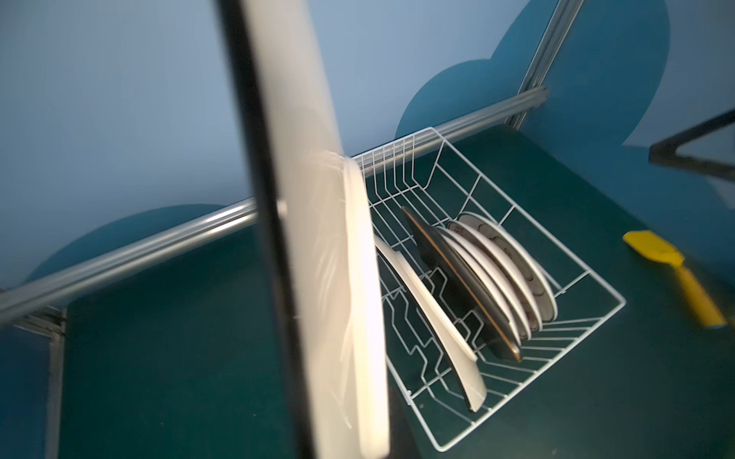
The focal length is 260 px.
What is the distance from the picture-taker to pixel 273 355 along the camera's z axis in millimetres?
430

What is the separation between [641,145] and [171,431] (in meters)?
1.027

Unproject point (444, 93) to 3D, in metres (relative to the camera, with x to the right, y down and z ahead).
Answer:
(0.189, -0.347, 0.587)

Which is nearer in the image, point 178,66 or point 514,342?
point 514,342

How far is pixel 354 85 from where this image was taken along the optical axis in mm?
468

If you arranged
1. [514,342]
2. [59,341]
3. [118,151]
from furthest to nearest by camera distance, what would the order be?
[59,341]
[118,151]
[514,342]

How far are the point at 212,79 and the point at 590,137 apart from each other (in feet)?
2.699

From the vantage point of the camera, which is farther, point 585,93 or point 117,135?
point 585,93

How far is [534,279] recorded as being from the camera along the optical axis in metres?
0.307

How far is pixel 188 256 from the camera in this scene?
52.6 cm

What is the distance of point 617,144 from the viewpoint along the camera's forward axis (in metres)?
0.598

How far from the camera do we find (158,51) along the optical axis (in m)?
0.313

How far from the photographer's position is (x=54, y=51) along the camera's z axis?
27.5 cm

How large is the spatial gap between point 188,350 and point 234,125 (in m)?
0.358

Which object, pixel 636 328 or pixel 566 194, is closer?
pixel 636 328

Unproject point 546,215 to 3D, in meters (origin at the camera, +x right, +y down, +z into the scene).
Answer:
(0.418, -0.083, 0.581)

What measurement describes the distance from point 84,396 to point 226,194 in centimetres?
37.3

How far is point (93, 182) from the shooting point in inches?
14.75

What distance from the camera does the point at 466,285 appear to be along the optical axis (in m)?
0.263

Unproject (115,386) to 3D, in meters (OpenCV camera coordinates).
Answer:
(-0.395, 0.195, 0.409)

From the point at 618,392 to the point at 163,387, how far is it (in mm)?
722

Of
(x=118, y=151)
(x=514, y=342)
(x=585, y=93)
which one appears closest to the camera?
(x=514, y=342)

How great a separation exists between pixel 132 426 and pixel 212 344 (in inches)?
5.58
